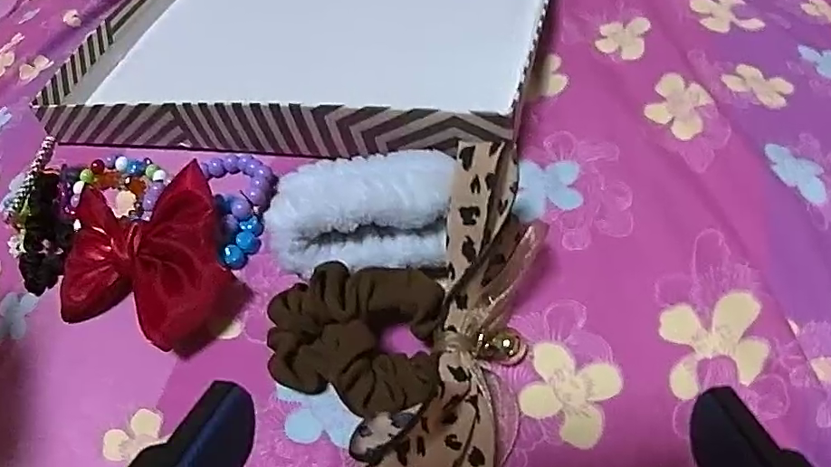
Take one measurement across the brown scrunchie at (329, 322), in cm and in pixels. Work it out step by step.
Actual size ≈ 4.9 cm
Opposite edges: (349, 408), (358, 270)
Apparent size = √((358 − 349)² + (408 − 270)²) = 138 px
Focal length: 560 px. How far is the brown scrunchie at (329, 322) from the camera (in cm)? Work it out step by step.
Distance from the camera = focal length × actual size / apparent size = 560 × 4.9 / 138 = 19.9 cm
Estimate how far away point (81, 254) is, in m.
0.227
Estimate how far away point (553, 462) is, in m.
0.179
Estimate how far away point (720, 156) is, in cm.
24.9
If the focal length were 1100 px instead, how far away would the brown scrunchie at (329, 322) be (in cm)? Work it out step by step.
Distance from the camera = focal length × actual size / apparent size = 1100 × 4.9 / 138 = 39.1 cm
